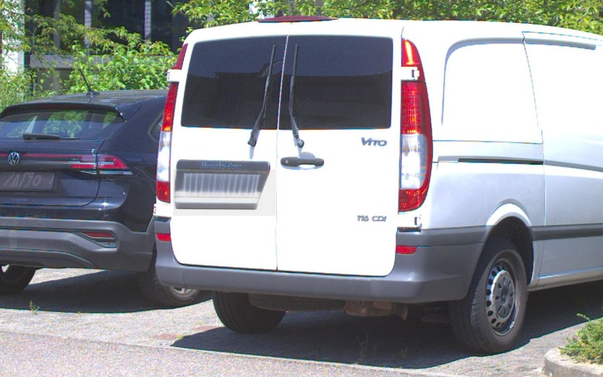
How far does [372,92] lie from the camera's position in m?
9.00

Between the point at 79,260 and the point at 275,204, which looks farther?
the point at 79,260

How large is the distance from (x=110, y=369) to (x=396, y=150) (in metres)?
1.99

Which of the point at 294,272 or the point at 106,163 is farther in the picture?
the point at 106,163

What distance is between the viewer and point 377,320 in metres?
9.28

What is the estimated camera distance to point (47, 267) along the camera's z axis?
11.5m

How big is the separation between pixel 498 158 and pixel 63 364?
2.70 metres

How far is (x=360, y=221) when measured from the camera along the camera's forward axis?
29.7 feet

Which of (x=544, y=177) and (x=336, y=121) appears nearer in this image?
(x=336, y=121)

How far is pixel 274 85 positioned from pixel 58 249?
8.74 feet

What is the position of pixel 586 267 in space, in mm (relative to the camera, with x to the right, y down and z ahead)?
(1739, 477, 10367)

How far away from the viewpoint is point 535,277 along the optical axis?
9738mm

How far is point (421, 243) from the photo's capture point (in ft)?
29.2

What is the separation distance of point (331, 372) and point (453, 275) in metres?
0.91

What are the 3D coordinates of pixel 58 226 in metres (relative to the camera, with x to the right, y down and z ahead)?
(-1.61, 0.25, 11.28)

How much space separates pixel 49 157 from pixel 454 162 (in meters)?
3.48

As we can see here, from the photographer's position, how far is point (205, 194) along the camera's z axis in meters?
9.64

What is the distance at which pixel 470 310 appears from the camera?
9.23 meters

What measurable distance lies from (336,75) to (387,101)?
388mm

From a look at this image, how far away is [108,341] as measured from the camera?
34.4 ft

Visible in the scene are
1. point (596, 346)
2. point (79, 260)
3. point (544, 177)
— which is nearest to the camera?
point (596, 346)

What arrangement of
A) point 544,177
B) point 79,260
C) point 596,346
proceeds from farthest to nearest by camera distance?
1. point 79,260
2. point 544,177
3. point 596,346

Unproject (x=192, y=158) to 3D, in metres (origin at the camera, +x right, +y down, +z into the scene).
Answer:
(-0.62, -0.17, 9.66)
